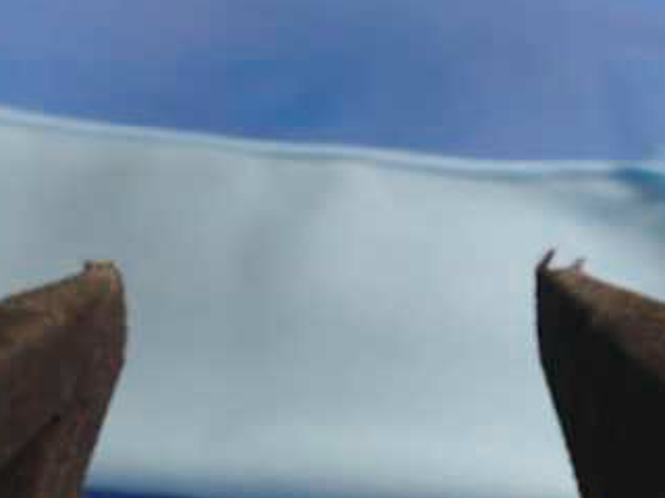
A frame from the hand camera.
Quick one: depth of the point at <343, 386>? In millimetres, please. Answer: About 377 millimetres.
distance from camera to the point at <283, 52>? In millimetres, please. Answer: 507 millimetres from the camera.
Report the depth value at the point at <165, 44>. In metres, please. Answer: Maybe 0.506 metres.
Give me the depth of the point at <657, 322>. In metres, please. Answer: 0.135 metres, roughly.
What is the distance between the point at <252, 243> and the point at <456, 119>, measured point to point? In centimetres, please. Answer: About 10.6 centimetres, straight-line.
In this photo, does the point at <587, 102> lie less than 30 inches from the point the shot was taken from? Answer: yes
